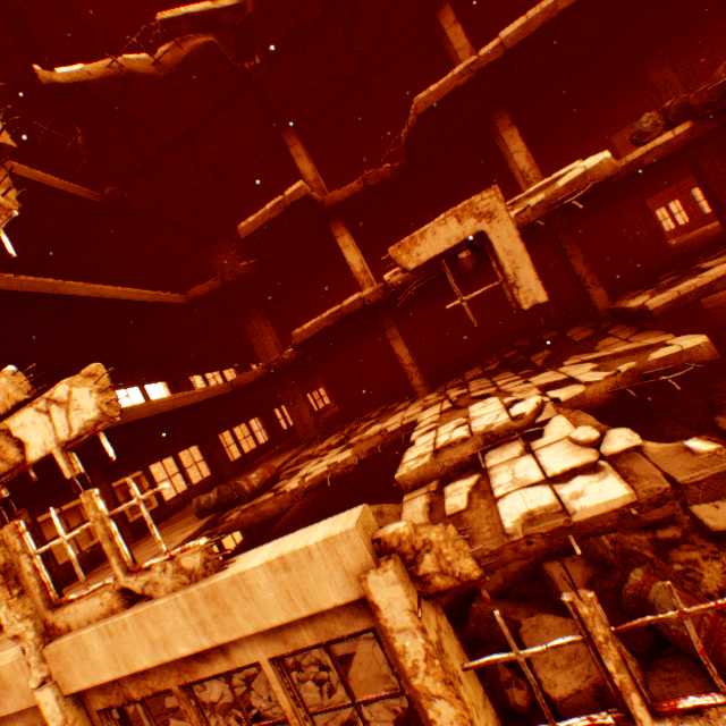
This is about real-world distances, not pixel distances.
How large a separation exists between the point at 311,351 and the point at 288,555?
27.3ft

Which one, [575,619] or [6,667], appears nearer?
[575,619]

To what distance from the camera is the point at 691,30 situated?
10227mm

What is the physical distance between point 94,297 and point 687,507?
38.3 feet

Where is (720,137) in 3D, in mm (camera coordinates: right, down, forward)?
(10175, -6402, 10320)

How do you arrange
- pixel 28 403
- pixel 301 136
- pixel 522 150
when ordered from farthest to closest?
pixel 301 136, pixel 522 150, pixel 28 403

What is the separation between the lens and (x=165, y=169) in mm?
9789

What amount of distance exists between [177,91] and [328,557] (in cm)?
978

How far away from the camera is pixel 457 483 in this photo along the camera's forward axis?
170 inches

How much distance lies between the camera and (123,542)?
177 inches

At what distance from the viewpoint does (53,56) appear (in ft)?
28.3

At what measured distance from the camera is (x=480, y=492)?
4051mm

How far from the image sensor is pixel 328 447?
10859 mm

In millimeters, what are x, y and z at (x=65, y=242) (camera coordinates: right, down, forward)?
(-8607, -3492, 10492)

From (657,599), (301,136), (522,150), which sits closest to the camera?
(657,599)

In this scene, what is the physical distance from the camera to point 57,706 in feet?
15.3

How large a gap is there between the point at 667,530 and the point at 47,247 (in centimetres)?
1540

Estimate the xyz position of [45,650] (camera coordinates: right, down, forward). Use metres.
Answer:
(-4.11, 3.73, 4.71)

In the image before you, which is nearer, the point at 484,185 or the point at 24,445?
the point at 24,445

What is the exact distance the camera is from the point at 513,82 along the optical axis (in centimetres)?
836

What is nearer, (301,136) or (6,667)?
(6,667)

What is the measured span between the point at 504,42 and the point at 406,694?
10658 millimetres

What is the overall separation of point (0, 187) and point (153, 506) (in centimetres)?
3106
